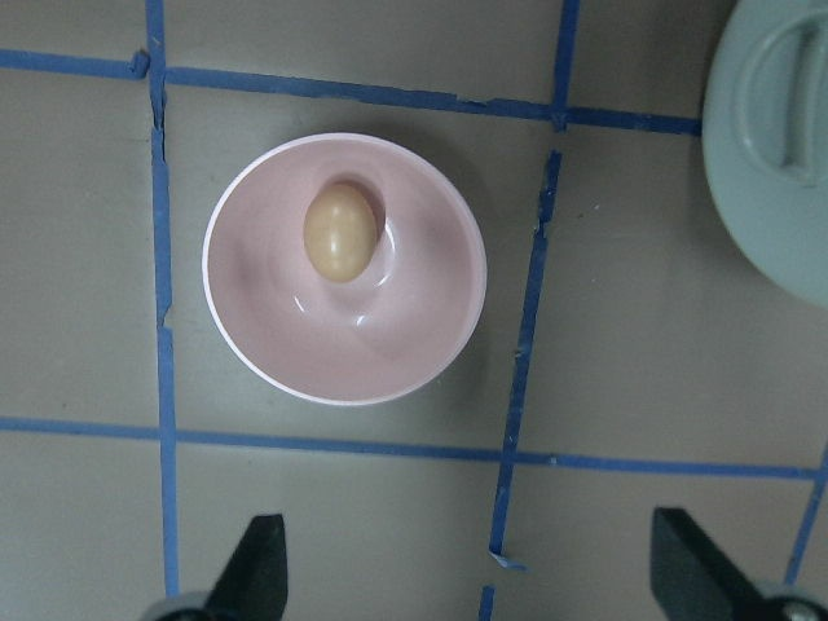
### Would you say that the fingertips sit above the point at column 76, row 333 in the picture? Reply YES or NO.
NO.

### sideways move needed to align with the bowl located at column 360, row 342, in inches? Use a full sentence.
Measured left/right from the fingertips, the bowl sits 2.0 in left.

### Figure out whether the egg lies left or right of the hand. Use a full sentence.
To bring the tool in line with the egg, nudge it left.

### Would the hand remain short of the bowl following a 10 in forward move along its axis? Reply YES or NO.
NO

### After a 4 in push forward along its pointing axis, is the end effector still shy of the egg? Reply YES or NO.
YES

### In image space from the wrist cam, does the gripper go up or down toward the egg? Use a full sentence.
Judging by the wrist camera, the tool tip reaches alignment with the egg by moving up.

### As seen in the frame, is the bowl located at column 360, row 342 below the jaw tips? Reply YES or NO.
NO.

